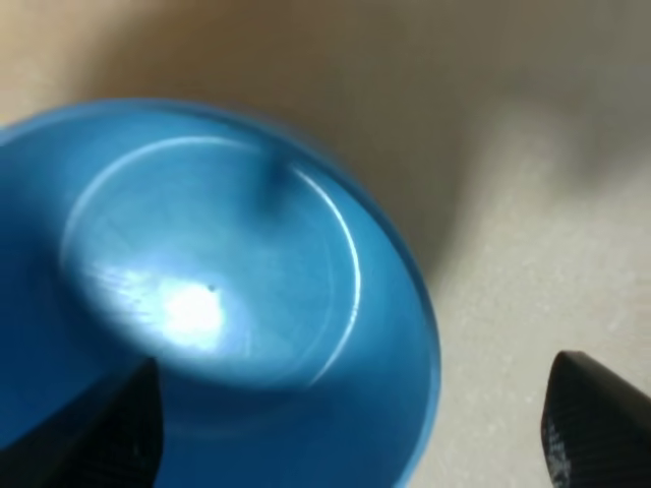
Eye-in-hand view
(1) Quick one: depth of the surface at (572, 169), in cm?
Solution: 14.9 cm
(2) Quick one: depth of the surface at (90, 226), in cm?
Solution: 15.7 cm
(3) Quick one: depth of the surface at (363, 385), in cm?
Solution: 15.7 cm
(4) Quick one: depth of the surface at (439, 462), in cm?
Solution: 17.9 cm
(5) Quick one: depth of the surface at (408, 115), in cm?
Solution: 14.5 cm
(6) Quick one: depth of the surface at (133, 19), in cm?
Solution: 14.0 cm
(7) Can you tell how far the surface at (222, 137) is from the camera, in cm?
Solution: 14.7 cm
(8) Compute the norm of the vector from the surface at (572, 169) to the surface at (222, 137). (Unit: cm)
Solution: 8.4 cm
